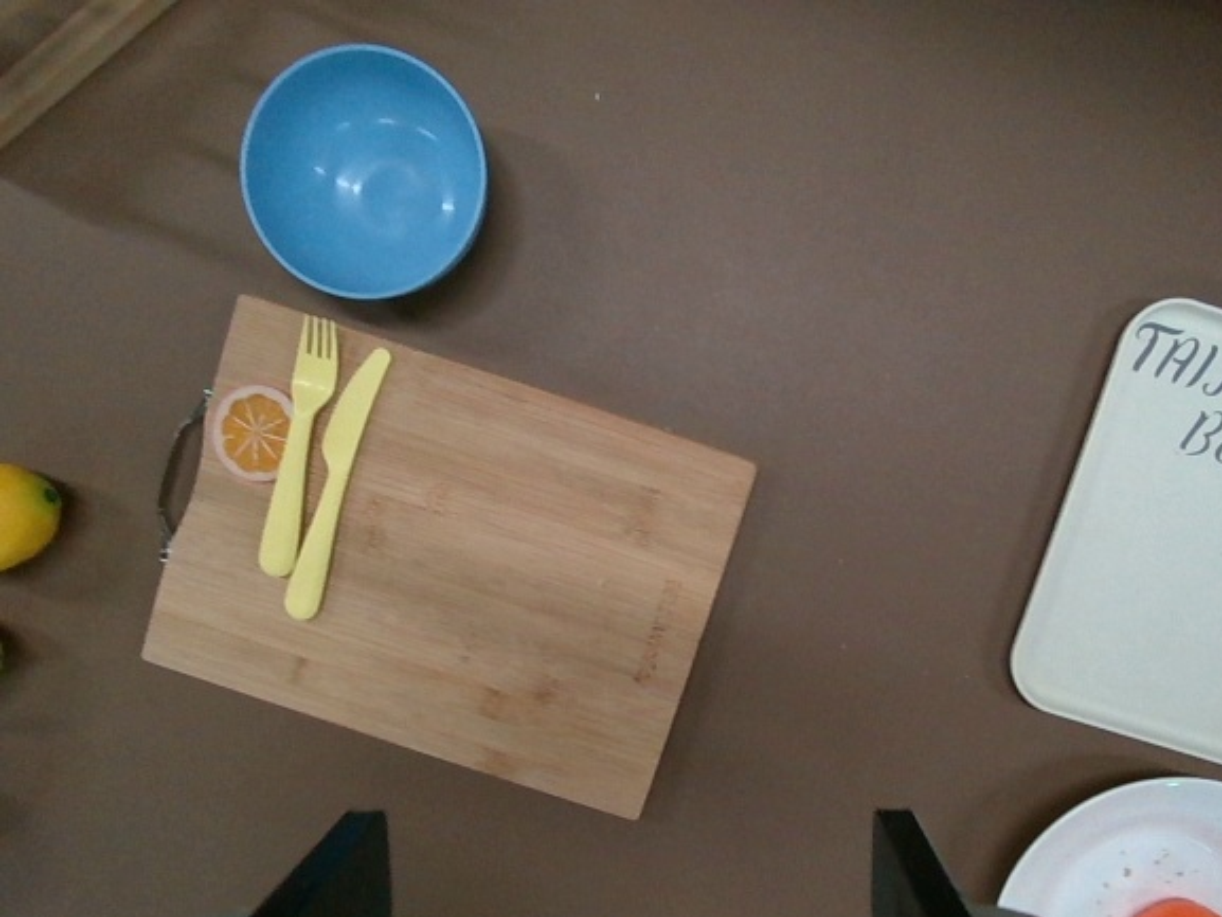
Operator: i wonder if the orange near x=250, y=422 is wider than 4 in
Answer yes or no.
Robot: No.
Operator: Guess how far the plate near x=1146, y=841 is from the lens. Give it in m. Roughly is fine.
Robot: 0.52 m.
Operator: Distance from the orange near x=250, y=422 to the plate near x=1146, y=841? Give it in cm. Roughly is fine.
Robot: 62 cm.
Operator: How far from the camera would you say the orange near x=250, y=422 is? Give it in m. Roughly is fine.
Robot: 0.49 m.
